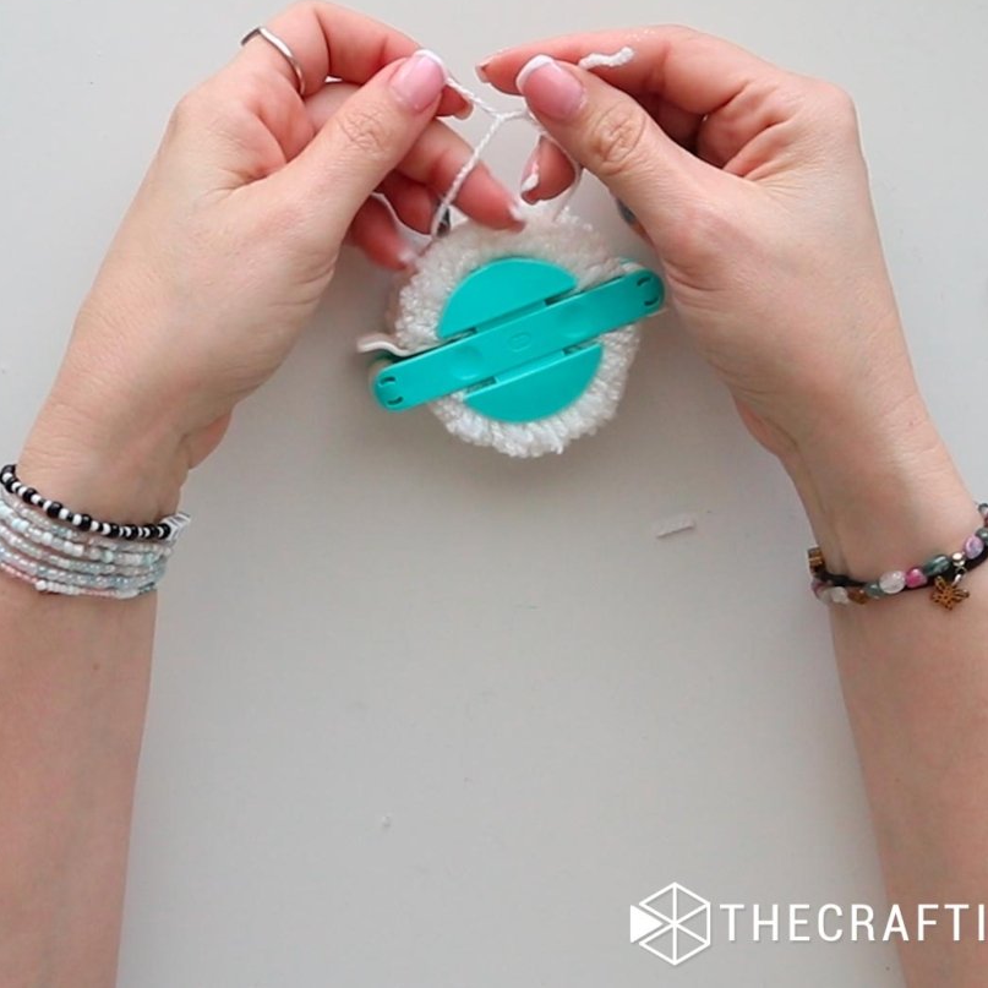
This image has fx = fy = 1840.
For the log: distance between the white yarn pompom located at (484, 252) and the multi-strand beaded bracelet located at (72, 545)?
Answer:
approximately 156 mm
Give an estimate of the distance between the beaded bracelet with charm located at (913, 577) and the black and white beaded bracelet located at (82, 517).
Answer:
approximately 252 mm
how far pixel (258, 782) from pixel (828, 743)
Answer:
approximately 189 mm
